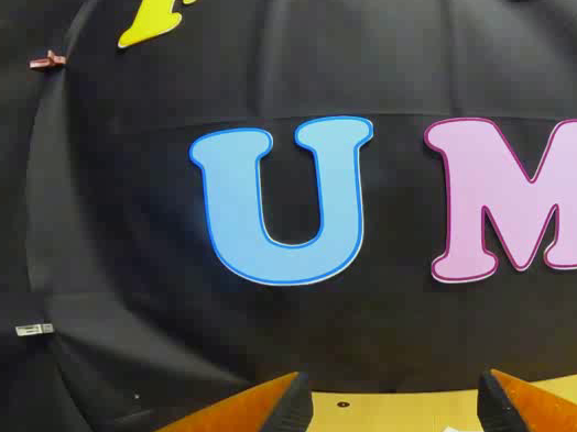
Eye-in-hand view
depth of the spot at (x=245, y=277)
A. 129.3cm
B. 32.5cm
C. 16.3cm
D. 64.8cm
D
the depth at the spot at (x=230, y=53)?
A. 37.4cm
B. 61.8cm
B
Please determine how far apart the spot at (x=96, y=165) and the spot at (x=245, y=277) are.
A. 10.4cm
B. 93.7cm
C. 45.0cm
D. 21.6cm
C
Report the depth difference of the spot at (x=96, y=165) with respect to the spot at (x=341, y=247).
A. 12.9cm
B. 26.5cm
A
The spot at (x=230, y=53) from the spot at (x=290, y=222), distance?
A. 75.5cm
B. 38.9cm
B
Camera-to-spot at (x=290, y=222) range?
A. 42.9cm
B. 60.5cm
B
Find the depth of the spot at (x=350, y=136).
A. 26.1cm
B. 262.0cm
C. 121.4cm
D. 56.2cm
D
Tell me how far it is between the spot at (x=341, y=247) and the spot at (x=469, y=202).
A. 42.9cm
B. 12.5cm
C. 79.7cm
D. 23.1cm
D
